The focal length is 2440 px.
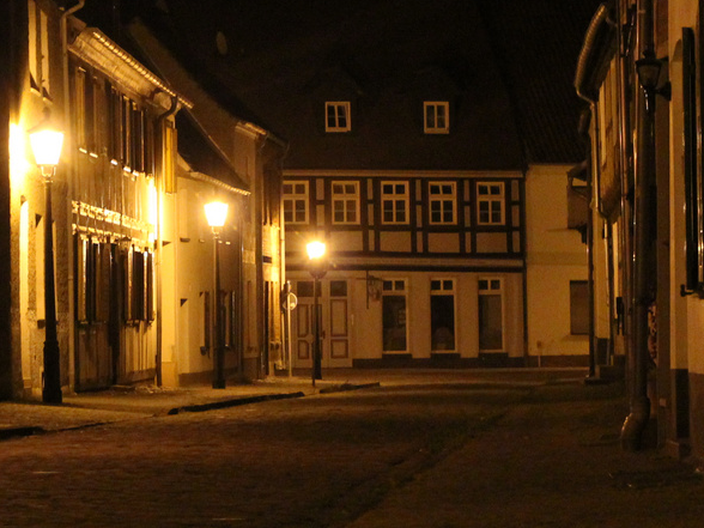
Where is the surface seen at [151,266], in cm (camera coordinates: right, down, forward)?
(-381, 5, 4656)

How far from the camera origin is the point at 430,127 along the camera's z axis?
75.3m

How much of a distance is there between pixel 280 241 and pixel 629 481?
5363 cm

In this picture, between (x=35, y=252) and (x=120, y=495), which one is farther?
(x=35, y=252)

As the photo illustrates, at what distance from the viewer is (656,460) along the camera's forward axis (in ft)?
58.9

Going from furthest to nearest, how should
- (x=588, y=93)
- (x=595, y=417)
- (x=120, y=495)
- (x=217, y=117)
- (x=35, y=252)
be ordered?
(x=217, y=117) → (x=588, y=93) → (x=35, y=252) → (x=595, y=417) → (x=120, y=495)

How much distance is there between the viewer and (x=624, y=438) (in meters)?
19.0

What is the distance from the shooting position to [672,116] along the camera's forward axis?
1801cm

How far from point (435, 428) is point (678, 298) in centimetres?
886

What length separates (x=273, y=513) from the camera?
13837mm

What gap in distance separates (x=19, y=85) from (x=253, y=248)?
2882 centimetres

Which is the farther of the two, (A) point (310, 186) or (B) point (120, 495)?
(A) point (310, 186)

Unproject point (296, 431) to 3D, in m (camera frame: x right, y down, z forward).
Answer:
(-0.57, 1.69, 24.95)

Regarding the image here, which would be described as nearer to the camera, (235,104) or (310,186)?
(235,104)

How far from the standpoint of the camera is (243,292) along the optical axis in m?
58.7

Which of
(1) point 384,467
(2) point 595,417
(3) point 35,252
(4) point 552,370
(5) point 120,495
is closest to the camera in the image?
(5) point 120,495

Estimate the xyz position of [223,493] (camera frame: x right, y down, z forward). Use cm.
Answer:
(-80, 143, 1532)

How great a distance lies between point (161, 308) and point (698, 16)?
108 ft

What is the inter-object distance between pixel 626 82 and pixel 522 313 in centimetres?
5357

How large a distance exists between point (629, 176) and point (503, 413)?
35.7 feet

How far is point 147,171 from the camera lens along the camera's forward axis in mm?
46787

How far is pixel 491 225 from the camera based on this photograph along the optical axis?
74.6 metres

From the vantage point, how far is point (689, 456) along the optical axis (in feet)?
56.9
